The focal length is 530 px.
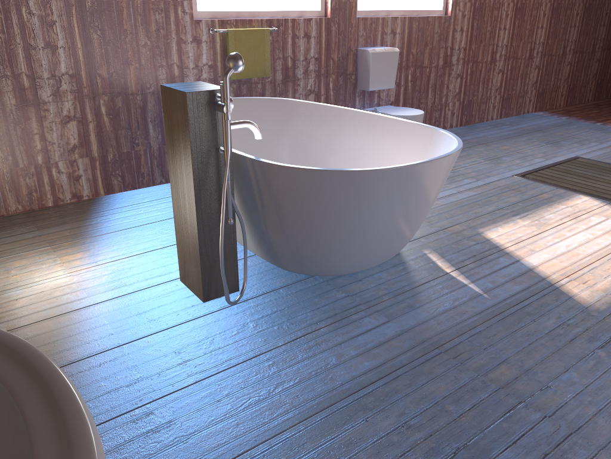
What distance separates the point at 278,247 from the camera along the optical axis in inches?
100

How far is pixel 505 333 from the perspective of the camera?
2.23 meters

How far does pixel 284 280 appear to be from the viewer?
8.69ft

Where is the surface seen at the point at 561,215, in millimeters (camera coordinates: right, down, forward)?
(1680, -92, 3477)

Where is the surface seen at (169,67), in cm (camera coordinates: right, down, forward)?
(-98, -117, 381)

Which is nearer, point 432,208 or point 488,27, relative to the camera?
point 432,208

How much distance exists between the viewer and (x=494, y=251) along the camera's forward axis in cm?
296

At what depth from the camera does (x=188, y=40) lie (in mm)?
3826

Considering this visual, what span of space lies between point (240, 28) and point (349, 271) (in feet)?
7.69

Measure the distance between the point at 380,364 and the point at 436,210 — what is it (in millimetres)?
1748

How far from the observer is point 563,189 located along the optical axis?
3955 millimetres

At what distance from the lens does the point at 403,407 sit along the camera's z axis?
1.82m

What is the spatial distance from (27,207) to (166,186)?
0.95 metres

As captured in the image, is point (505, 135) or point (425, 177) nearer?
point (425, 177)

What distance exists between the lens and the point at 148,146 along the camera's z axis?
390 centimetres

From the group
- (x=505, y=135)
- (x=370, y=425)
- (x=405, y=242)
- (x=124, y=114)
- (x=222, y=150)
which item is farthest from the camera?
(x=505, y=135)

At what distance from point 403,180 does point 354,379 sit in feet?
2.80

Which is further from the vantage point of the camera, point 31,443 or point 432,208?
point 432,208

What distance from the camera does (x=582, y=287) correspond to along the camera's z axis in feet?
8.52

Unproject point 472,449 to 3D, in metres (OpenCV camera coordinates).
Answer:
(0.52, 0.68, 1.65)

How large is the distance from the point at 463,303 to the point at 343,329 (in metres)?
0.61

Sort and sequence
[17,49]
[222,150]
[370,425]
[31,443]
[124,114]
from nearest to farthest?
[31,443] → [370,425] → [222,150] → [17,49] → [124,114]

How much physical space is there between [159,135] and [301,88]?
4.33ft
